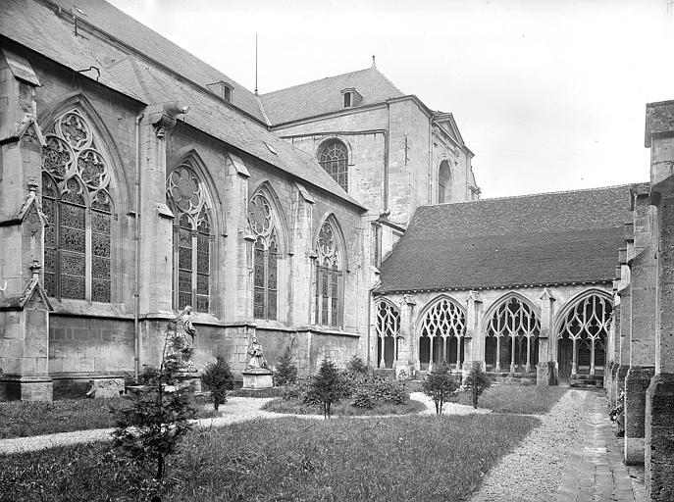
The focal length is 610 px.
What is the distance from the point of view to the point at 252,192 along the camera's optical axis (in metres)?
23.0

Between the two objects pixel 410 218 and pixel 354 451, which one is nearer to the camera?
pixel 354 451

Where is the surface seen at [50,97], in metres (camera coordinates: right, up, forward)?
(-7.09, 3.80, 15.08)

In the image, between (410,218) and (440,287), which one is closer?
(440,287)

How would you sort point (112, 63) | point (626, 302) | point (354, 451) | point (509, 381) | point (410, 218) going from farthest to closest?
point (410, 218) → point (509, 381) → point (112, 63) → point (626, 302) → point (354, 451)

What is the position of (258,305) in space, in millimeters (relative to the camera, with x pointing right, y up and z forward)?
(-3017, -2093, 23406)

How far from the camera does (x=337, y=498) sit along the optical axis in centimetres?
628

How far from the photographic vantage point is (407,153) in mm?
34094

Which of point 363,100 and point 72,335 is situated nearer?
point 72,335

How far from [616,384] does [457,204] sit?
2230 cm

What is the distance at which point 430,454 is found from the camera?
341 inches

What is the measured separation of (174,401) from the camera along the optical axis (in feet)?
20.2

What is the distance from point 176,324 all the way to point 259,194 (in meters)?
9.30

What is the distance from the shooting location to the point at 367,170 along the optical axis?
35.3 meters

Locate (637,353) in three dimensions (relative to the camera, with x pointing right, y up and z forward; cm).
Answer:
(411, -140, 834)

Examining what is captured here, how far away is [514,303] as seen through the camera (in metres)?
26.5

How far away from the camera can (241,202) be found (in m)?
21.3

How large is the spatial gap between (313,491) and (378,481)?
0.88m

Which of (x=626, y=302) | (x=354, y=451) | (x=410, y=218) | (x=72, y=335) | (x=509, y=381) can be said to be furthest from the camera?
(x=410, y=218)

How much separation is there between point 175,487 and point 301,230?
62.8ft

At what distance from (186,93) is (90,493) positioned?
19539mm

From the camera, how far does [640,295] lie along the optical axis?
8320 millimetres

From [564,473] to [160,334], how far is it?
11.8 m
